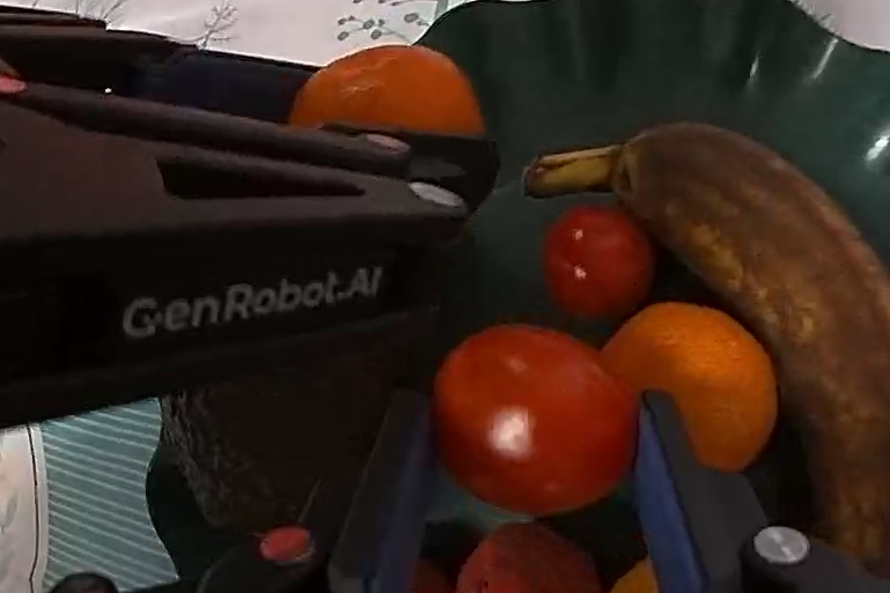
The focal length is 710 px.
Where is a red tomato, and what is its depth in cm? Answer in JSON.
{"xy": [537, 430], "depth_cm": 10.6}
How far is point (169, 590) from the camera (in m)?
0.072
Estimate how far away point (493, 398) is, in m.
0.109
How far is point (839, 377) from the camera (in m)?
0.132
